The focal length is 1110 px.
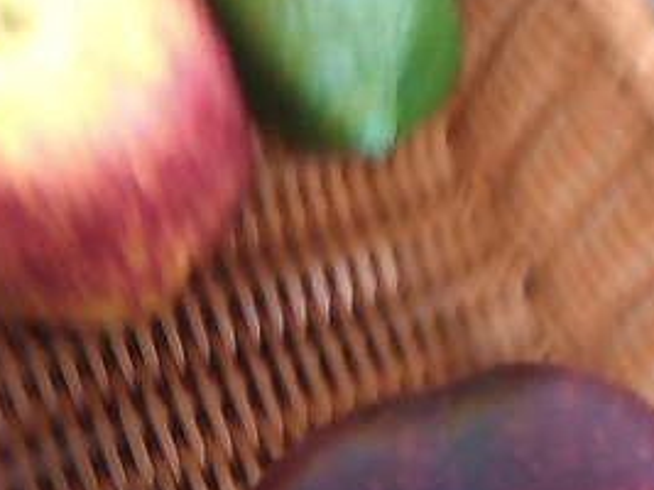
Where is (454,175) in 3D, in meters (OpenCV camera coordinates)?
(0.029, -0.016, 0.257)

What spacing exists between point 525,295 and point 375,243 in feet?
0.115

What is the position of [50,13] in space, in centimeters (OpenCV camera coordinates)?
(-4.4, -3.7, 19.4)

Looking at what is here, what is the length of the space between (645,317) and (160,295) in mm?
93

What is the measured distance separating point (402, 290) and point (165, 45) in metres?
0.075

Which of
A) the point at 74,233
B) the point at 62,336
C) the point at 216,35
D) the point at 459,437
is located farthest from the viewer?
the point at 62,336

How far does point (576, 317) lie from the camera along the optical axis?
226mm

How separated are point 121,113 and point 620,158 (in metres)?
0.091

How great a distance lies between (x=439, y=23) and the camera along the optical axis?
0.226 metres

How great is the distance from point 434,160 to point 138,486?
0.098 metres

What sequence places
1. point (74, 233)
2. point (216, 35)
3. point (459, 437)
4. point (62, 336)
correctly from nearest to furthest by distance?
point (459, 437) → point (74, 233) → point (216, 35) → point (62, 336)

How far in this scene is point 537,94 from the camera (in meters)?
0.229

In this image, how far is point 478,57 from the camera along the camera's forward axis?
245 millimetres

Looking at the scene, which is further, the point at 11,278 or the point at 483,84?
the point at 483,84

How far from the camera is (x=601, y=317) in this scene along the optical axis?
0.720ft

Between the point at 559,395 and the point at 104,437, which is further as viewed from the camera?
the point at 104,437

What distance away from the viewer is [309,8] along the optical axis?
219 millimetres

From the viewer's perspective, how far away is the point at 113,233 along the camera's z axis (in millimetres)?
196

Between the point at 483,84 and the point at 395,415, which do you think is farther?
the point at 483,84

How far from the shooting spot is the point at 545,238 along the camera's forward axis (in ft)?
0.763

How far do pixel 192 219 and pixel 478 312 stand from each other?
6.7 centimetres

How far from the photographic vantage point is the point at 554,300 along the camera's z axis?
0.760 feet

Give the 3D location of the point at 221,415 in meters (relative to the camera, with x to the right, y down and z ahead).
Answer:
(-0.021, 0.035, 0.229)
